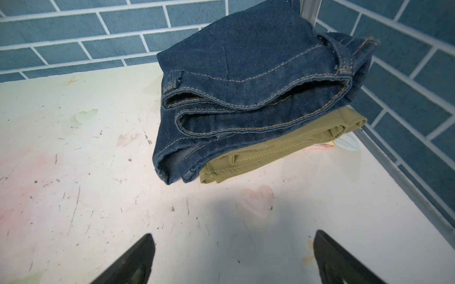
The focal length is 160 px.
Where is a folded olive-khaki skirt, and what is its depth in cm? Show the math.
Pixel: (270, 150)
Opposite edges: (199, 177), (360, 114)
Apparent size = √((360 - 199)² + (177 - 114)²) = 173 px
True size ≈ 21.9 cm
Distance from the camera = focal length × true size / apparent size = 160 × 21.9 / 173 = 20.3 cm
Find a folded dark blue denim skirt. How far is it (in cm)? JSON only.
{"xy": [246, 61], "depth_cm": 18.8}
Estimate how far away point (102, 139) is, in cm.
23.0
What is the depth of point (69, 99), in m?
0.291
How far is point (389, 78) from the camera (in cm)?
23.4
